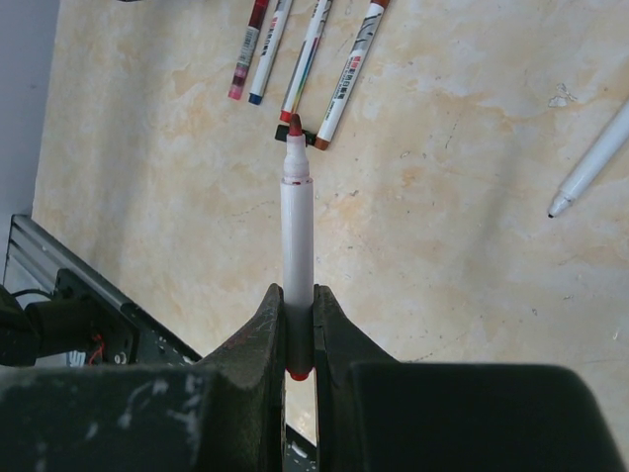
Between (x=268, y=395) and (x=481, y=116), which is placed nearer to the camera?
(x=268, y=395)

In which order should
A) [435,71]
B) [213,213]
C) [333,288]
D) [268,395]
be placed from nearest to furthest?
1. [268,395]
2. [435,71]
3. [333,288]
4. [213,213]

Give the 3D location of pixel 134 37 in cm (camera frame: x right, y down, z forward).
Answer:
(-20.1, -22.3, 43.2)

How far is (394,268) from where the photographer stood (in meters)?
0.251

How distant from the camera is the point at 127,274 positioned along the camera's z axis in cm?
43.8

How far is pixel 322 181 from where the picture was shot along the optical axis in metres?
0.284

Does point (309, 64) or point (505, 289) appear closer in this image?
point (505, 289)

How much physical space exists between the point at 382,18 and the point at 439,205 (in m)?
0.132

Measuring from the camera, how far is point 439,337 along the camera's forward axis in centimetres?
23.4

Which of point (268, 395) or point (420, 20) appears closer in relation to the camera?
point (268, 395)

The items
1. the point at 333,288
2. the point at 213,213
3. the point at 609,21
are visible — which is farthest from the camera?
the point at 213,213

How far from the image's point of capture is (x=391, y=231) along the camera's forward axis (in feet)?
0.829

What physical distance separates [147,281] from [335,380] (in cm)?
39.7

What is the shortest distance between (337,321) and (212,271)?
0.268 m

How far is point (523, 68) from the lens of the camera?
0.208 meters

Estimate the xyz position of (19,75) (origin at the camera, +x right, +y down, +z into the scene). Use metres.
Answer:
(-0.450, -0.244, 0.587)

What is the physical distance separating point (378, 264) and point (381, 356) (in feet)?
0.586

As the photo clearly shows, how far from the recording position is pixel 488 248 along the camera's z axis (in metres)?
0.218

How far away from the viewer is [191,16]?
37.4cm

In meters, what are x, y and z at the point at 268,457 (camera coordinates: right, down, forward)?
(-0.009, 0.042, 0.073)

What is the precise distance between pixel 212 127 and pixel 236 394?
13.48 inches

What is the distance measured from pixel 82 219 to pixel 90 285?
91mm

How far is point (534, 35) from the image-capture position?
205mm
